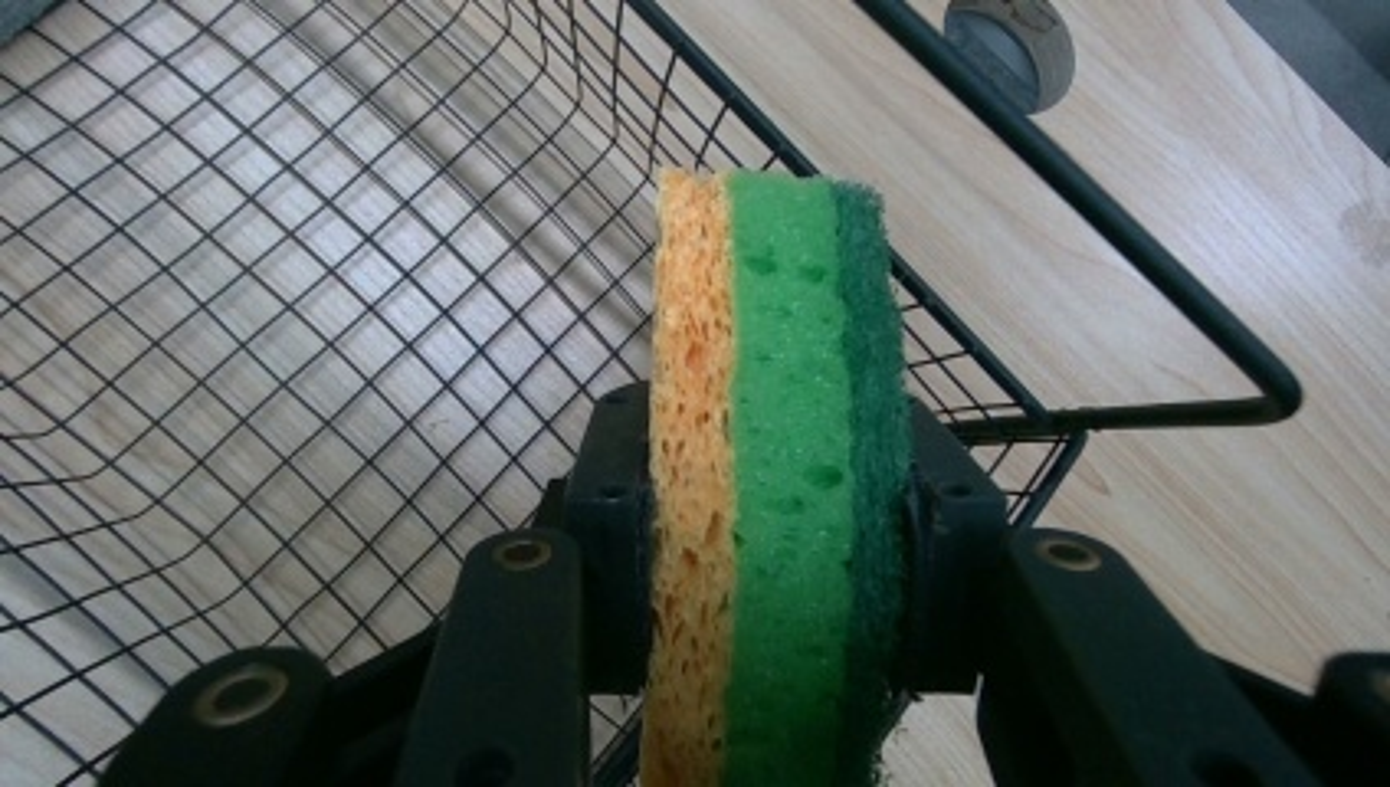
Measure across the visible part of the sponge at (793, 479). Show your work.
True size ≈ 2.7 cm
Opposite edges: (653, 476), (902, 482)
Size in the image = √((902 - 653)² + (482 - 476)²) = 249 px
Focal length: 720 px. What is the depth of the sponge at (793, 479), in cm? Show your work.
Distance from the camera = focal length · true size / size in the image = 720 · 2.7 / 249 = 7.8 cm
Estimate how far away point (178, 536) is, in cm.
16.0
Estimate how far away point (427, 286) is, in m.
0.18
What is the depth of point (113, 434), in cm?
15.9
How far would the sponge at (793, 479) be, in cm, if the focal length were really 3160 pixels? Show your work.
Distance from the camera = focal length · true size / size in the image = 3160 · 2.7 / 249 = 34.3 cm
